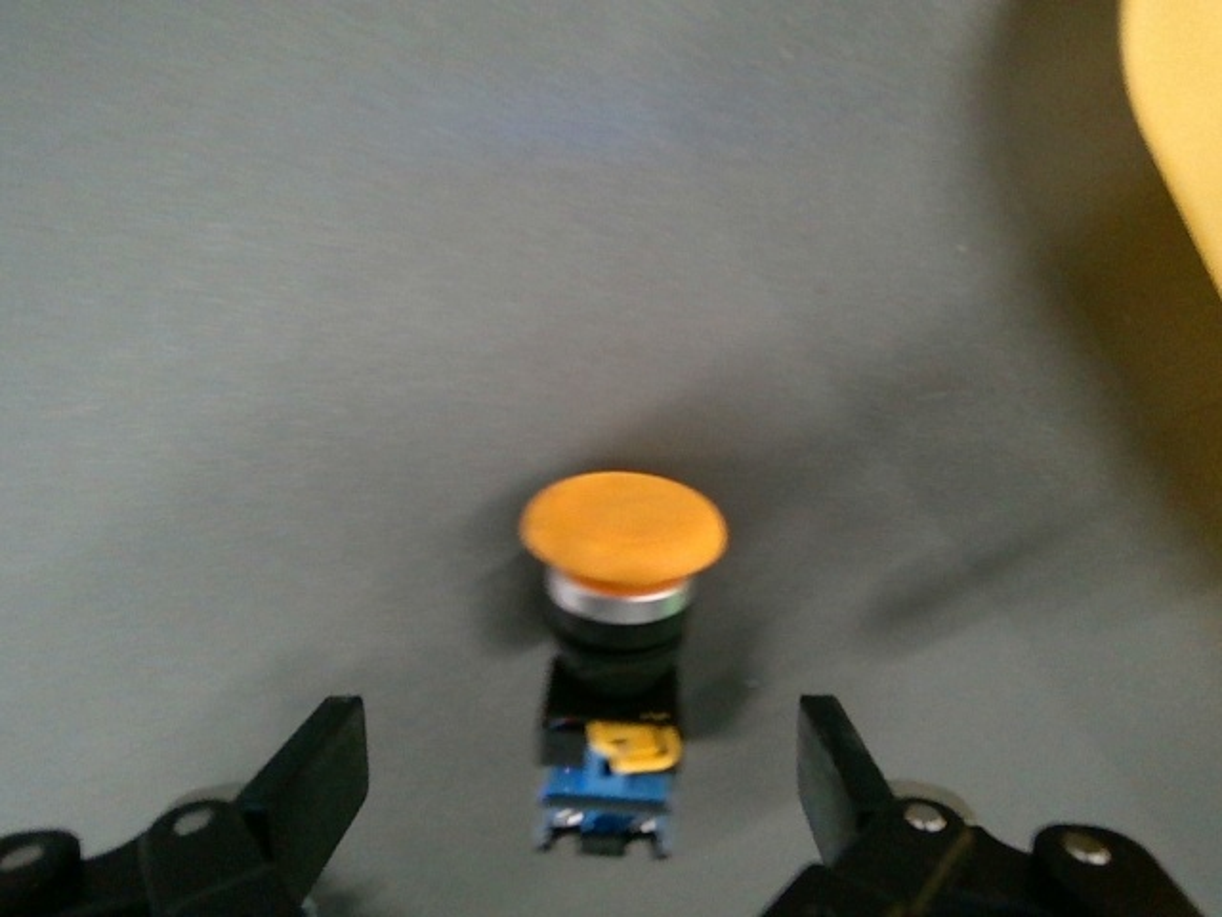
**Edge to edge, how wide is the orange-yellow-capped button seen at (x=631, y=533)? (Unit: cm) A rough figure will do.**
4 cm.

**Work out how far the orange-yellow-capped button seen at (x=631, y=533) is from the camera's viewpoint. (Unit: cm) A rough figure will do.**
14 cm.

